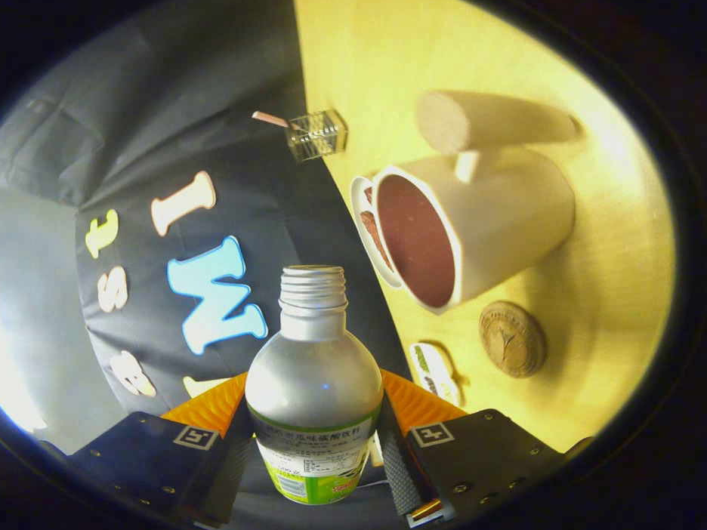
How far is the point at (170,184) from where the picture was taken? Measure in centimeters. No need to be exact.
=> About 70cm
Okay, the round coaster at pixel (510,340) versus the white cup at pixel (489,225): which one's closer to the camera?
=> The white cup
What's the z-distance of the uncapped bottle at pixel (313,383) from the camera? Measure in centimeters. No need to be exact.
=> About 9cm
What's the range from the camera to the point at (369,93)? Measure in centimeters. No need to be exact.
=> About 28cm
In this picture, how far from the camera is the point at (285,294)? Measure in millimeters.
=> About 98mm
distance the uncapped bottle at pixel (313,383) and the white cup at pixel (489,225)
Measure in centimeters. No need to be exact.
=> About 10cm
